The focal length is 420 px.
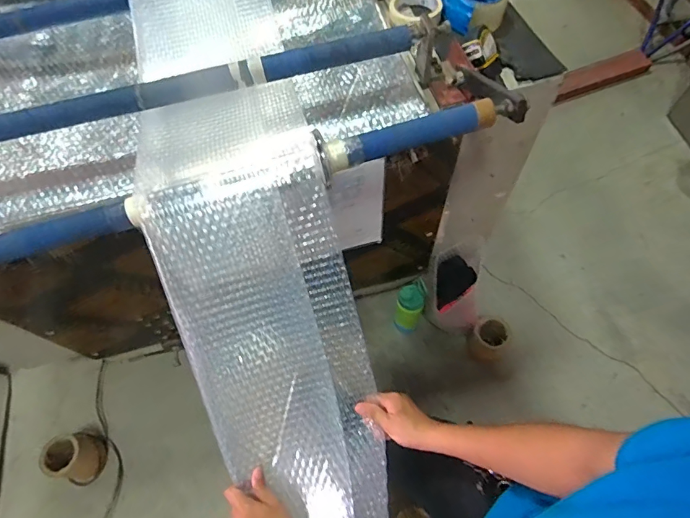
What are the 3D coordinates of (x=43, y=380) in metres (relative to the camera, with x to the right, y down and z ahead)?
(-0.905, 0.365, 1.250)

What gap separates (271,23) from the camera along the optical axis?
0.684 meters

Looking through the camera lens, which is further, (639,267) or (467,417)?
(639,267)

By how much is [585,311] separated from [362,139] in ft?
3.508

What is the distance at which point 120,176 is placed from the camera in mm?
652

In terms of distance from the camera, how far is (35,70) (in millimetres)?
780

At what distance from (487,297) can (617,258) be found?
0.441m

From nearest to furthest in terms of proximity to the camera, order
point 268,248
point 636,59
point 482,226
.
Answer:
point 268,248 < point 482,226 < point 636,59

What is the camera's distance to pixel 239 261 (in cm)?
52.6

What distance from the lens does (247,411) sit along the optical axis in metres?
0.560

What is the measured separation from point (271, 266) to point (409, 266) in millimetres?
693

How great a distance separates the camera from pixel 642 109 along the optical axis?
158.8 cm

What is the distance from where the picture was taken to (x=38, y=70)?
77.7 centimetres

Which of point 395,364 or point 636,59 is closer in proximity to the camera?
point 395,364

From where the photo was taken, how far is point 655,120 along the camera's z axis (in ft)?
5.197

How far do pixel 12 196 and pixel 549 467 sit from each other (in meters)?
0.809

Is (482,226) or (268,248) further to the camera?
(482,226)

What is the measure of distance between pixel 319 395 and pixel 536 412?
34.20 inches

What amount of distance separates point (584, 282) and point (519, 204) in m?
0.314

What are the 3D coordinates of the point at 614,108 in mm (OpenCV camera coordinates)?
(1006, -564, 1570)

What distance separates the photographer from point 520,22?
754 mm

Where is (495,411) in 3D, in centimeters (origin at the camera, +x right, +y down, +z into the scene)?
(42.7, 43.4, 119.2)

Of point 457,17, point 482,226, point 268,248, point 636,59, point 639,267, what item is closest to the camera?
point 268,248
